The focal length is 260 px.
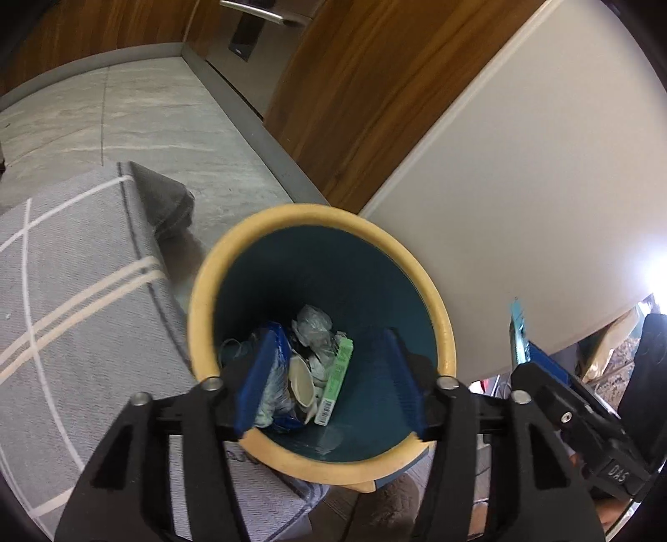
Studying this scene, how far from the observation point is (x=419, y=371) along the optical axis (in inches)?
3.38

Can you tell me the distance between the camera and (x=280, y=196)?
0.627m

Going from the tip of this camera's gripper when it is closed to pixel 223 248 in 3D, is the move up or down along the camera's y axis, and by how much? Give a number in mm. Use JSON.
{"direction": "up", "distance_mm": 54}

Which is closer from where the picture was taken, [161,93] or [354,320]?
[354,320]

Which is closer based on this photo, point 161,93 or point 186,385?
point 186,385

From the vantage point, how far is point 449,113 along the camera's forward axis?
219mm

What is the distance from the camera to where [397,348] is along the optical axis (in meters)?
0.101

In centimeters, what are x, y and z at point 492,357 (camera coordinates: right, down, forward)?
(21.9, 11.3, 28.2)

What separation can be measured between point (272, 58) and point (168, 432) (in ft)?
2.446

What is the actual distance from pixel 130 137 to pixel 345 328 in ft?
2.506

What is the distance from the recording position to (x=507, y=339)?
25.9 centimetres

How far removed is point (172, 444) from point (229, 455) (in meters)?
0.042

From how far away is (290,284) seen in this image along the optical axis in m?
0.328

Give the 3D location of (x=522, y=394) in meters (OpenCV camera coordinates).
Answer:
(0.065, 0.041, 0.062)

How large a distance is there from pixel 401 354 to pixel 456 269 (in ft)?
0.746

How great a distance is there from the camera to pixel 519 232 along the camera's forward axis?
21.5cm

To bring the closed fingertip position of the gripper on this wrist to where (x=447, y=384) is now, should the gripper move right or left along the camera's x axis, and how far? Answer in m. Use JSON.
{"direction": "right", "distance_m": 0.040}

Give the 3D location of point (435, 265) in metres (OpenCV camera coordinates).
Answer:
(0.132, -0.010, 0.302)

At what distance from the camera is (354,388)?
35.5cm

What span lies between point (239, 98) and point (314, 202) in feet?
1.522

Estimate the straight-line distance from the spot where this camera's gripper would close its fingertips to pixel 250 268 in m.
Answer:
0.135

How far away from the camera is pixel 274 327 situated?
324 millimetres

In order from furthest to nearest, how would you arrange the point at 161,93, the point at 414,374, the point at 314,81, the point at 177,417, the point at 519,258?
the point at 161,93 > the point at 314,81 > the point at 519,258 > the point at 414,374 > the point at 177,417

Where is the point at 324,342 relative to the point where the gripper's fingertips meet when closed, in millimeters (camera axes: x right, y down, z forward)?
(-9, 70, 250)

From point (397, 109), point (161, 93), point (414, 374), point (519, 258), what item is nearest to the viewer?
point (414, 374)

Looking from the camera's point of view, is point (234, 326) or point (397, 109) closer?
point (234, 326)

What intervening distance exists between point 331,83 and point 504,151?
375mm
